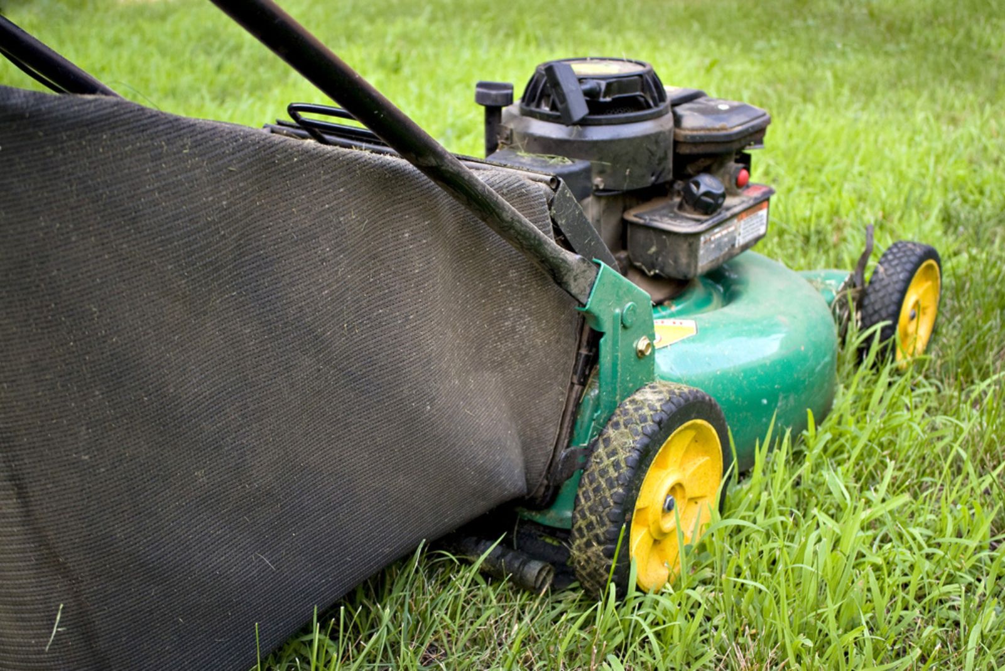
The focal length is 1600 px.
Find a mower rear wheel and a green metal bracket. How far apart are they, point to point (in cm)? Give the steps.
Mower rear wheel: pixel (648, 486), depth ≈ 154.2 cm
Green metal bracket: pixel (609, 372), depth ≈ 153.3 cm
Gap in the image plane ≈ 11.7 cm
Depth gap = 154.2 - 153.3 = 0.9 cm
Straight-line distance = √(gap in the image plane² + depth gap²) = √(11.7² + 0.9²) = 11.7 cm
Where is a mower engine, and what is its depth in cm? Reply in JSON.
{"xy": [638, 161], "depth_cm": 174.8}
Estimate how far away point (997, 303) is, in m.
2.106
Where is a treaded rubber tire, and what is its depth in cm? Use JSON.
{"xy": [628, 474], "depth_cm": 148.7}
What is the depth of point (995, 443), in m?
1.803
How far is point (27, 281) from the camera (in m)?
1.168
